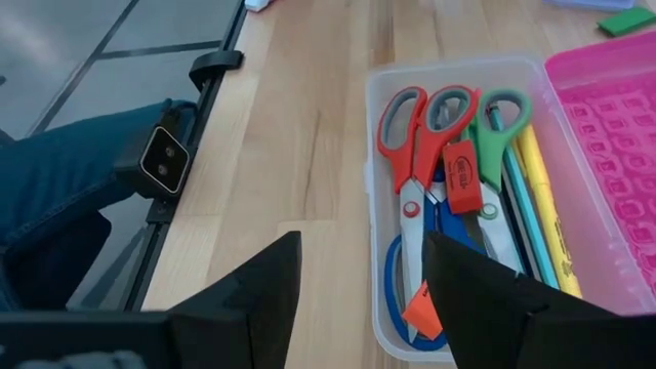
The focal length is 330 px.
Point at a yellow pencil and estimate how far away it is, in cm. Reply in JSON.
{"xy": [531, 157], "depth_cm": 23.0}
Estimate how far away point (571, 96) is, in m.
0.26
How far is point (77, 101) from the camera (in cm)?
178.9
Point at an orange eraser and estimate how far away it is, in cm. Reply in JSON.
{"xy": [458, 153], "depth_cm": 22.6}
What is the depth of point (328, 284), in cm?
22.1
